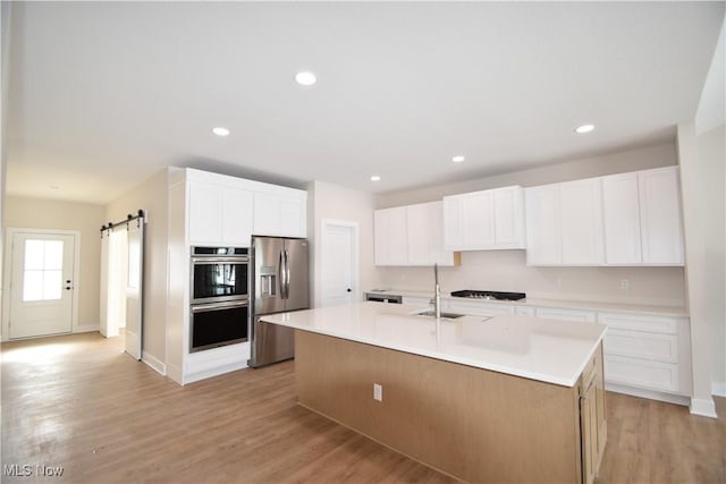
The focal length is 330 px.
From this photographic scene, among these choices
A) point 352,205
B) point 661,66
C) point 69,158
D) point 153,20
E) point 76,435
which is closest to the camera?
point 153,20

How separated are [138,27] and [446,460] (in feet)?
10.1

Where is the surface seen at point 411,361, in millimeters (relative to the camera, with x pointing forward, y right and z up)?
(2285, 329, -814)

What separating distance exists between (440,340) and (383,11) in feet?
6.07

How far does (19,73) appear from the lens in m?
2.16

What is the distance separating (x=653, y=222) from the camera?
3.38 meters

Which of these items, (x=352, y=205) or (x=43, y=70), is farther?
(x=352, y=205)

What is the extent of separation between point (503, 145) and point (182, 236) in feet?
12.3

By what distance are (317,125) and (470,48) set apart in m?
1.52

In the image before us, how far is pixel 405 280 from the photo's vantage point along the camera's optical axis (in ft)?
19.6

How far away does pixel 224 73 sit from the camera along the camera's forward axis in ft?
7.22

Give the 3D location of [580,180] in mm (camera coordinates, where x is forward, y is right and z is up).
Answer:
(3875, 2517, 710)

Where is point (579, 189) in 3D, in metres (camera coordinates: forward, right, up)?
(3.86, 2.49, 0.60)

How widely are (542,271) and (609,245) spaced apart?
2.92 feet

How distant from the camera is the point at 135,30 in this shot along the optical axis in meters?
1.79

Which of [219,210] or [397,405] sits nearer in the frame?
[397,405]

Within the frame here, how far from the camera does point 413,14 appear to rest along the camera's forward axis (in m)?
1.68

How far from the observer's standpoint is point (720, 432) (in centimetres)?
262

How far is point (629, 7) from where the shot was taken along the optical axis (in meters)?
1.65

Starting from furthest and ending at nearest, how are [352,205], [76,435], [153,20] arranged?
[352,205] > [76,435] > [153,20]

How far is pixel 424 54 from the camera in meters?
2.02

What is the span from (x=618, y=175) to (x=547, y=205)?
754 millimetres
